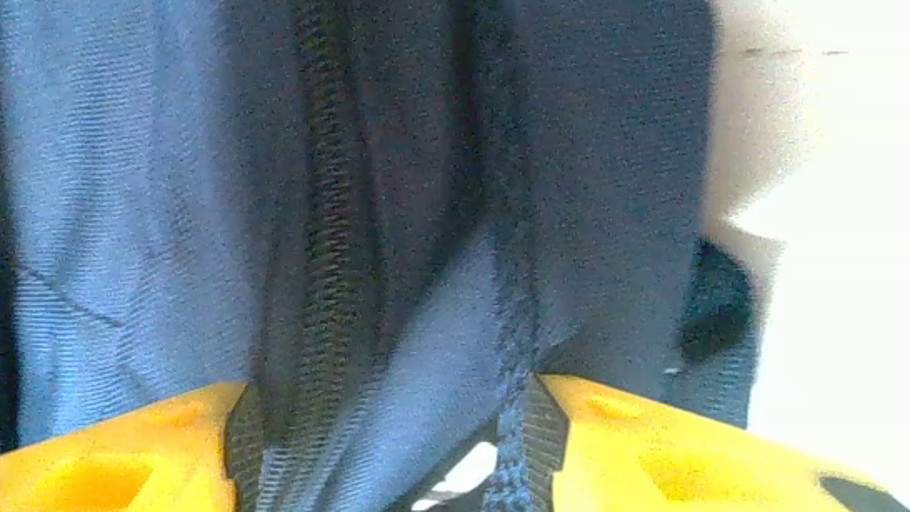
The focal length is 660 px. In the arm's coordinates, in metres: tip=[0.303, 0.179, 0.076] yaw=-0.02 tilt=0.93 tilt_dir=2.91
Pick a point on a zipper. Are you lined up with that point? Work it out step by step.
Zipper: at (320, 95)
Where the gripper would land if lowered straight down: (445, 386)
Offset right in the picture ≈ -0.012 m
Offset up in the picture ≈ 0.044 m
Picture right, in the arm's axes = (cos(yaw), sin(yaw)) = (cos(-0.02), sin(-0.02)) = (1.000, -0.020)
Picture up, in the arm's axes = (-sin(yaw), cos(yaw)) = (0.020, 1.000)
Move = offset right * picture right + offset up * picture up = -0.012 * (1.000, -0.020) + 0.044 * (0.020, 1.000) = (-0.011, 0.044) m
Target = tip + move = (0.303, 0.179) + (-0.011, 0.044) = (0.292, 0.223) m
Distance to move = sqrt((-0.011)^2 + 0.044^2) = 0.045 m
Lined up (within 0.02 m)? 0.045 >= 0.02, so no
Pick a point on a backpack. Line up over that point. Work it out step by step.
Backpack: at (147, 95)
Where the gripper would land if lowered straight down: (445, 386)
Offset right in the picture ≈ -0.032 m
Offset up in the picture ≈ 0.043 m
Picture right, in the arm's axes = (cos(yaw), sin(yaw)) = (cos(-0.02), sin(-0.02)) = (1.000, -0.020)
Picture up, in the arm's axes = (-sin(yaw), cos(yaw)) = (0.020, 1.000)
Move = offset right * picture right + offset up * picture up = -0.032 * (1.000, -0.020) + 0.043 * (0.020, 1.000) = (-0.031, 0.044) m
Target = tip + move = (0.303, 0.179) + (-0.031, 0.044) = (0.272, 0.223) m
Distance to move = sqrt((-0.031)^2 + 0.044^2) = 0.054 m
Already lined up (within 0.02 m)? 0.054 >= 0.02, so no
